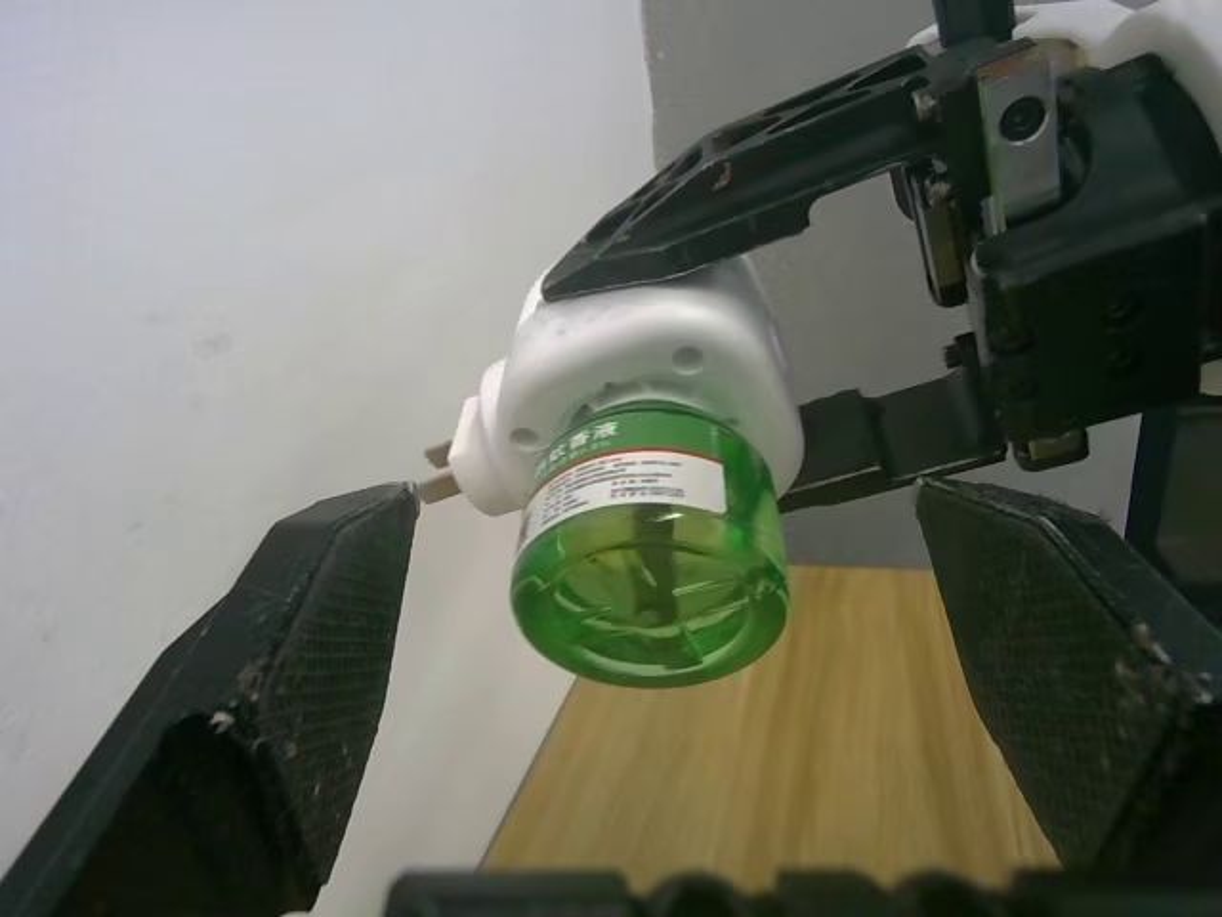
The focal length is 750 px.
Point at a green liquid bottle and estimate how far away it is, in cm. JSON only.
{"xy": [684, 545], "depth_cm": 10.6}
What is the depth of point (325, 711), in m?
0.071
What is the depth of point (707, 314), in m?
0.121
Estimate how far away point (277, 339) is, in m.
0.278
